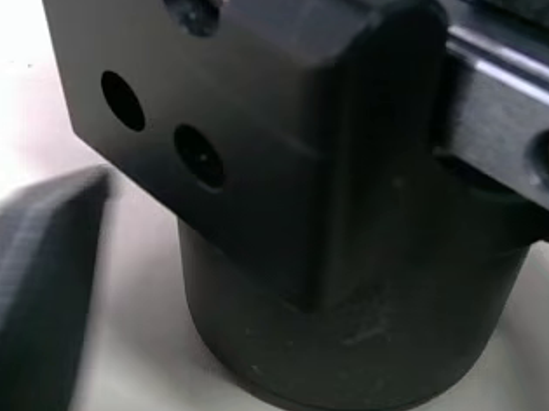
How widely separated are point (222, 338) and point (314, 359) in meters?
0.014

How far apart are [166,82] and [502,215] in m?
0.034

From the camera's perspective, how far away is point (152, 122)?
0.213ft

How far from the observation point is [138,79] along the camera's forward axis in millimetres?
63

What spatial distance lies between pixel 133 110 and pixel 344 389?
4.3cm

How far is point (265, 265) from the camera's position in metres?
0.064

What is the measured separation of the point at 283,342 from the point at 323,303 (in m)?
0.021

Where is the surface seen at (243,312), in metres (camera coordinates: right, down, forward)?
(-0.004, 0.013, 0.084)

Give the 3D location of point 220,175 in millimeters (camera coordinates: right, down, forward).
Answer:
(-5, -3, 64)

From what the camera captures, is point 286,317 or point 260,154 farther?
point 286,317

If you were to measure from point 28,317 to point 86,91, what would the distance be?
0.024 metres

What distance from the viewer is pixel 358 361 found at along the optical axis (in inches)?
3.29

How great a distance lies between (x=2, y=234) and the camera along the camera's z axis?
0.071 metres

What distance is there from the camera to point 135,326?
10.0 cm

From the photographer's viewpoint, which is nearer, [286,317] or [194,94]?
[194,94]

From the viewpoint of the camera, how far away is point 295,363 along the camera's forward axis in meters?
0.085

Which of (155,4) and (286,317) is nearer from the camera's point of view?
(155,4)

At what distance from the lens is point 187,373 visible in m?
0.096

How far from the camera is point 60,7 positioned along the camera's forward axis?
67 millimetres

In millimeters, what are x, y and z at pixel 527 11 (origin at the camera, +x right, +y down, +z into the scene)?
(20, -16, 54)
